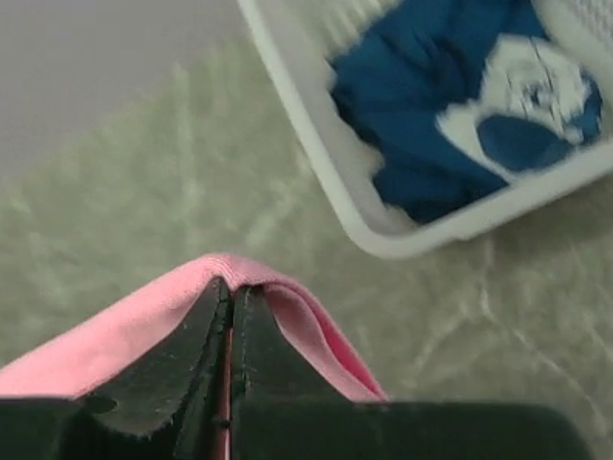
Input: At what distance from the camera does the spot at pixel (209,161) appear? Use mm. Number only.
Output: 598
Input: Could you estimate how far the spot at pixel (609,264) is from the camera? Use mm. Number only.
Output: 449
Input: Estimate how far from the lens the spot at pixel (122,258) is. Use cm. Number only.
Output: 59.1
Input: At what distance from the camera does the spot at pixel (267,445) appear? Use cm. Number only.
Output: 3.2
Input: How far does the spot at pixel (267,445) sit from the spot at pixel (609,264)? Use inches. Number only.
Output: 18.5
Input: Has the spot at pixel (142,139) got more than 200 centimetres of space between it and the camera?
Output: No
